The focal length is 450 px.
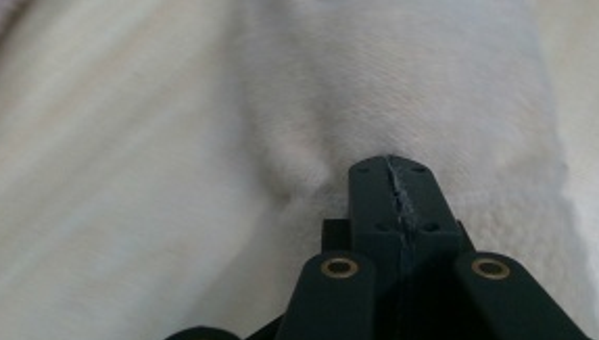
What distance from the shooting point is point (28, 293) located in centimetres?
11.6

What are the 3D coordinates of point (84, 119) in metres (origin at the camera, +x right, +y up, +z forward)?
(-0.058, 0.014, 0.130)

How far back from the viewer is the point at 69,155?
0.415 feet

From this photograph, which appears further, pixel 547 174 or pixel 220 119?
pixel 220 119

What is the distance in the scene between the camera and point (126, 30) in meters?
0.139

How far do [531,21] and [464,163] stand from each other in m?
0.069

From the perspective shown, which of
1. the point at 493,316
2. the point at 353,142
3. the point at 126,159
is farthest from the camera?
the point at 126,159

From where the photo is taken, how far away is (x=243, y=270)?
117 millimetres

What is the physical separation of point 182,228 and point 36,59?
0.216 ft

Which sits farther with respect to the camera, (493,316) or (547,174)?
(547,174)

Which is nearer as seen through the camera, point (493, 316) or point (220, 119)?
point (493, 316)

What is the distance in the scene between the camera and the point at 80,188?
12.4cm

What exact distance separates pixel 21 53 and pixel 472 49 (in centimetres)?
12.7

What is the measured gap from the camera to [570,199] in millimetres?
115

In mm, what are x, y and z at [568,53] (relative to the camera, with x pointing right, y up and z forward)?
(87, 38, 137)

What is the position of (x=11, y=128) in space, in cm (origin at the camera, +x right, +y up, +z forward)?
(-7.6, 1.1, 12.9)

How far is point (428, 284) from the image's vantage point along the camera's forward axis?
3.00 inches

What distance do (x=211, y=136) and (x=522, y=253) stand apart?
85 mm

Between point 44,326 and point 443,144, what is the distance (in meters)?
0.104

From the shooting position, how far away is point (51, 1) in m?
0.142

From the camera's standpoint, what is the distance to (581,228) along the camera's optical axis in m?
0.117

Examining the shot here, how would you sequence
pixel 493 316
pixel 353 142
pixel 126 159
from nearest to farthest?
pixel 493 316 → pixel 353 142 → pixel 126 159

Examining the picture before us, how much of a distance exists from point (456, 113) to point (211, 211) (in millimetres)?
67
